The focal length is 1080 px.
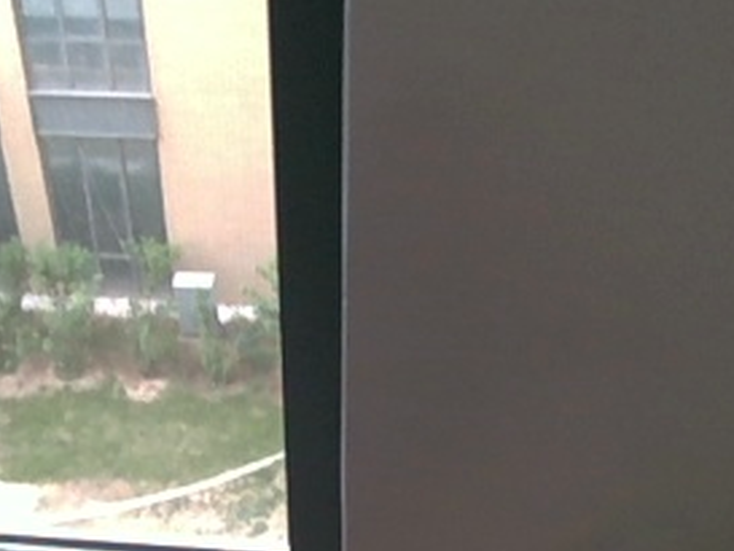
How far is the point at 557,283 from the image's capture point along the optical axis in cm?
40.5

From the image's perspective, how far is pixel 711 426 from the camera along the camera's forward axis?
0.428m

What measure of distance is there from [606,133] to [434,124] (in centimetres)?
5.8

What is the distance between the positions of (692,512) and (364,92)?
226 millimetres

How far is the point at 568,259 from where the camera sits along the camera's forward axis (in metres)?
0.399

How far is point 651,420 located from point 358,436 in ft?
0.396

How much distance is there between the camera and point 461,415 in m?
0.442

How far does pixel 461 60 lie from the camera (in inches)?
14.37

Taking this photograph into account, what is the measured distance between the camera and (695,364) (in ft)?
1.363

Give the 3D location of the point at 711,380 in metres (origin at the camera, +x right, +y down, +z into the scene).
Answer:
(0.133, 0.041, 0.418)

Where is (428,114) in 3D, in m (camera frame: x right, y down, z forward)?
(0.021, -0.054, 0.376)

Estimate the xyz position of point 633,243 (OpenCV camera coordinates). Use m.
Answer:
(0.095, -0.011, 0.393)

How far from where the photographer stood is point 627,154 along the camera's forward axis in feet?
1.231

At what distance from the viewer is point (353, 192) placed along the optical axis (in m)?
0.396

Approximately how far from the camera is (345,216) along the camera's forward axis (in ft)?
1.319
